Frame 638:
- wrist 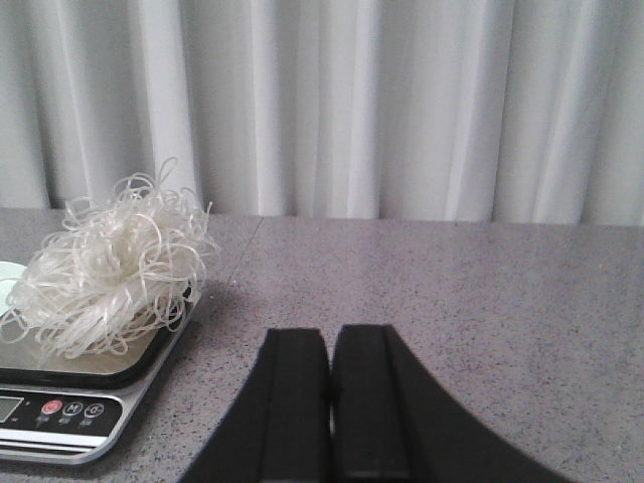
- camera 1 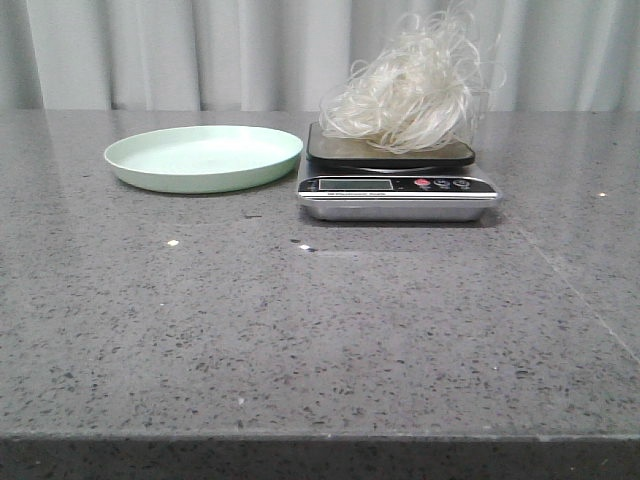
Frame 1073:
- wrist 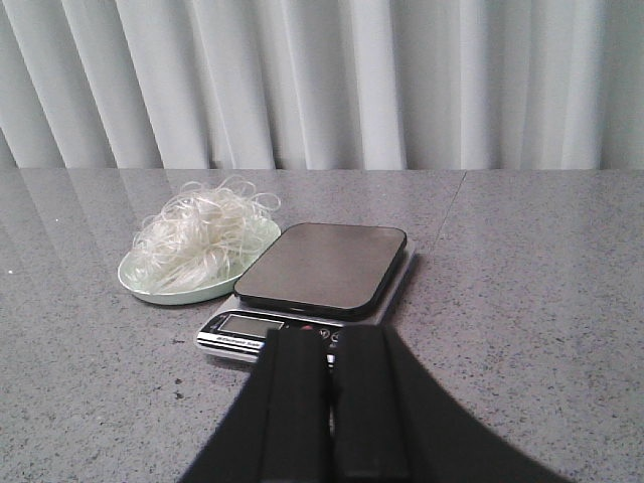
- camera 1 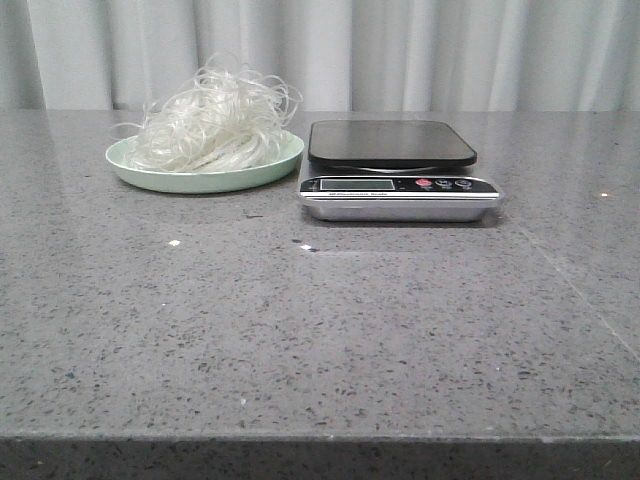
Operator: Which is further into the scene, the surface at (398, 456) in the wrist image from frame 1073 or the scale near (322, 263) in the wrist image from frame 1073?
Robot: The scale near (322, 263) in the wrist image from frame 1073.
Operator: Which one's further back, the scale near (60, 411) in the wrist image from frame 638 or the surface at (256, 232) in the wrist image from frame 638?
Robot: The surface at (256, 232) in the wrist image from frame 638.
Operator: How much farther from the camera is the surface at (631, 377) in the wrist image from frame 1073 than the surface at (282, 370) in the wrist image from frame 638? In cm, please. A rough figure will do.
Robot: 25 cm.
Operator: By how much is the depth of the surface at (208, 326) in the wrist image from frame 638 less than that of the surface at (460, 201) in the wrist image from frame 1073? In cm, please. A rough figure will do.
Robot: 17 cm.
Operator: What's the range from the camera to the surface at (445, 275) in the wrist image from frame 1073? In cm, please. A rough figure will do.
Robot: Around 48 cm.
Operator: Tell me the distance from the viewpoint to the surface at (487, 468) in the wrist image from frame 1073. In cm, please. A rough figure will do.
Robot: Around 6 cm.
